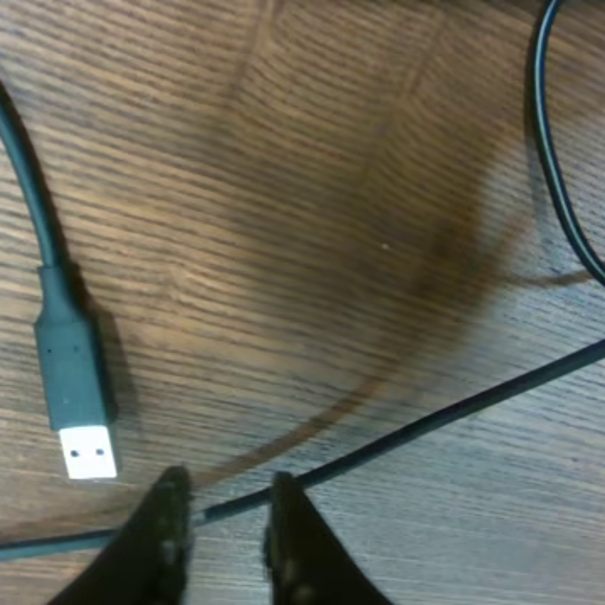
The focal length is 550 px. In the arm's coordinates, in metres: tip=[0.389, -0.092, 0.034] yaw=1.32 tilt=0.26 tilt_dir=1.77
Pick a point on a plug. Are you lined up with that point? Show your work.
Plug: pixel (64, 330)
Where the gripper would land: (190, 377)
Error right in the image ≈ -0.028 m
Error up in the image ≈ 0.019 m
Image right, in the arm's axes = (cos(yaw), sin(yaw)) = (cos(1.32), sin(1.32)) = (0.248, 0.969)
Image up, in the arm's axes = (-sin(yaw), cos(yaw)) = (-0.969, 0.248)
Move = error right * image right + error up * image up = -0.028 * (0.248, 0.969) + 0.019 * (-0.969, 0.248) = (-0.025, -0.022) m
New position = tip + move = (0.389, -0.092) + (-0.025, -0.022) = (0.364, -0.114) m
Length of the move = sqrt((-0.025)^2 + (-0.022)^2) = 0.033 m
Lined up (within 0.02 m)? 0.033 >= 0.02, so no
